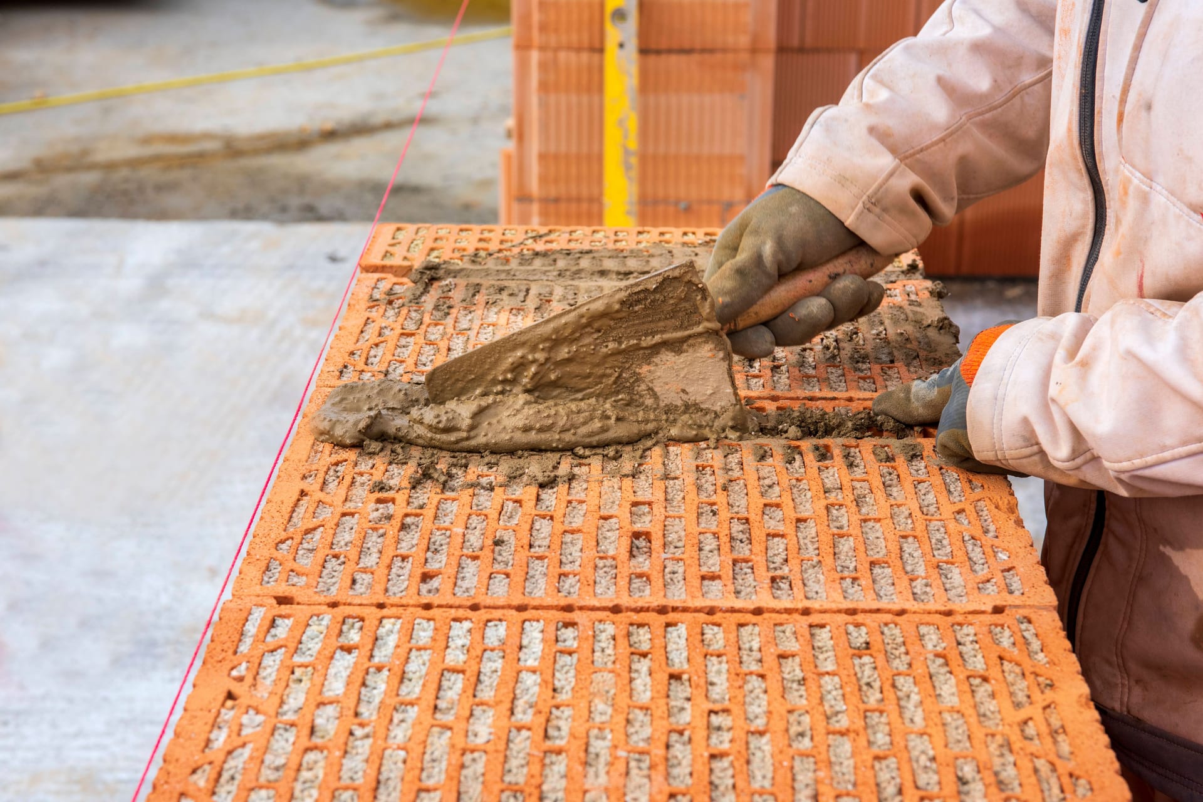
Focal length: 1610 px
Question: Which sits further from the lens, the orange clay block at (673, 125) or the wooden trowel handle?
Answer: orange clay block

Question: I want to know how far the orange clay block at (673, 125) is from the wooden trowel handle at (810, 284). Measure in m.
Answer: 0.67

